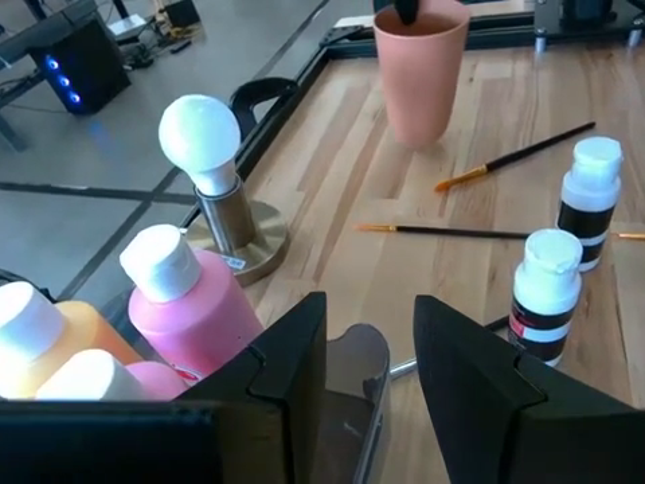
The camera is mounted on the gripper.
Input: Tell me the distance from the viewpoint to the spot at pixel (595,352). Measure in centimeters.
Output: The depth is 27.4cm.
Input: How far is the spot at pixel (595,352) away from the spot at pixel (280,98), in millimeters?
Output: The distance is about 487mm.
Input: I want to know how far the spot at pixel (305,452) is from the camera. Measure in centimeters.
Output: 7.7cm or so.
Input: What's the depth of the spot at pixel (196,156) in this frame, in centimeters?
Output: 31.8cm from the camera.
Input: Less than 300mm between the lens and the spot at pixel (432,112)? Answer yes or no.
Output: No.
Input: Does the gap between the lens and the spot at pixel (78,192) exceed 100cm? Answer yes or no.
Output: Yes.
